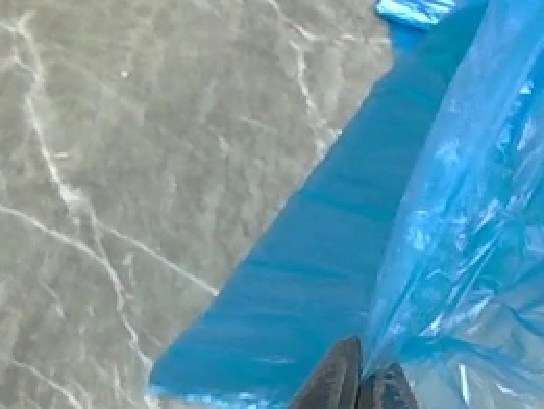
How far is point [203, 147] from where the picture was taken?
I'd say 564 mm.
How far is point [159, 151] from where the picture was taken?
I'd say 558 mm.
How far is point [174, 21] from where the picture was taken?
I'd say 616 mm.
How far is point [538, 65] from where the picture was taken?
I'd say 166 mm.
How far is point [132, 188] from where the picture was taken?
I'd say 540 mm.
How far is point [307, 124] from where the picture was taken?
I'd say 586 mm.
